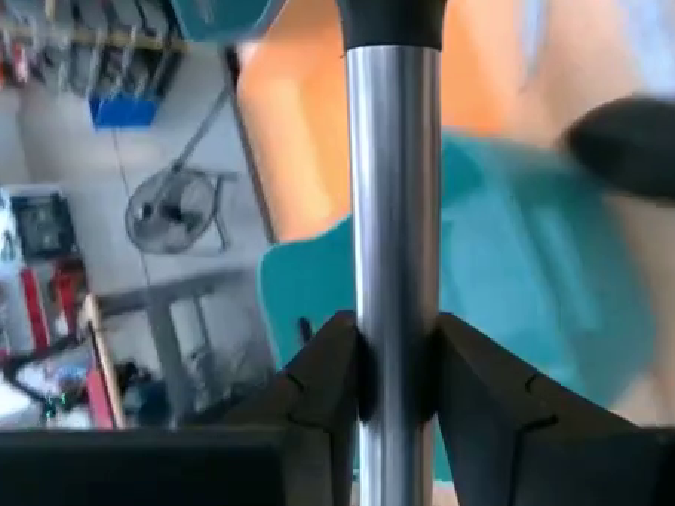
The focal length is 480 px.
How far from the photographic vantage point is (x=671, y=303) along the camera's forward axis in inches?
10.61

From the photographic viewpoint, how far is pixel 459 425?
80 millimetres

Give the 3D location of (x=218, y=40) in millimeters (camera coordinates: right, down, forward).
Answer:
(-112, -200, 455)

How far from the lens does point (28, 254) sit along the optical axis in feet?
11.742

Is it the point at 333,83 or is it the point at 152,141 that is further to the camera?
the point at 152,141

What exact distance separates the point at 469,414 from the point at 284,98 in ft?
1.669

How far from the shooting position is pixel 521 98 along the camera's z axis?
0.326m

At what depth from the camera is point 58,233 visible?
3719 mm

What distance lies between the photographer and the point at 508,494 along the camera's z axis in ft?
0.202

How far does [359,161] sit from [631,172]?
216 mm

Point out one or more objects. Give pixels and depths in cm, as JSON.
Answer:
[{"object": "silver shaft", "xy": [392, 205], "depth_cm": 8.6}]

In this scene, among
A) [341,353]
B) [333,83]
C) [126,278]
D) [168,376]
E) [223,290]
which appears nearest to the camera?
[341,353]

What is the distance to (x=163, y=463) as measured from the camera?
3.5cm

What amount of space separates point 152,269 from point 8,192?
124.2cm

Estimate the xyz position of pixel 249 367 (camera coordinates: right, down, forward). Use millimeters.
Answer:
(-514, 674, 2847)

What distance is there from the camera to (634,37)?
26.4 centimetres

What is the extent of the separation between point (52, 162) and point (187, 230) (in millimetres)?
1635

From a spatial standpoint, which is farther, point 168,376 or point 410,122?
point 168,376
